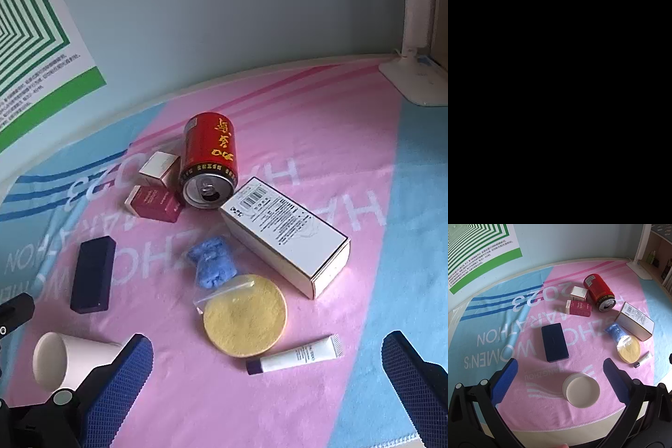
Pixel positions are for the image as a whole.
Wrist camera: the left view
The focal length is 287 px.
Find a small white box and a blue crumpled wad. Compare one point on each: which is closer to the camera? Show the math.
Small white box: pixel (158, 167), depth ≈ 31.3 cm
Blue crumpled wad: pixel (212, 262), depth ≈ 26.0 cm
Depths: 26.0 < 31.3
Answer: blue crumpled wad
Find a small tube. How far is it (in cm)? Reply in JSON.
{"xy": [296, 355], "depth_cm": 22.4}
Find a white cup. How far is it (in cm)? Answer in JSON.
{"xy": [70, 360], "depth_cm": 17.4}
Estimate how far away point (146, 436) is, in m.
0.22
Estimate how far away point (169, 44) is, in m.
0.41
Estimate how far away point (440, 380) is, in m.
0.07
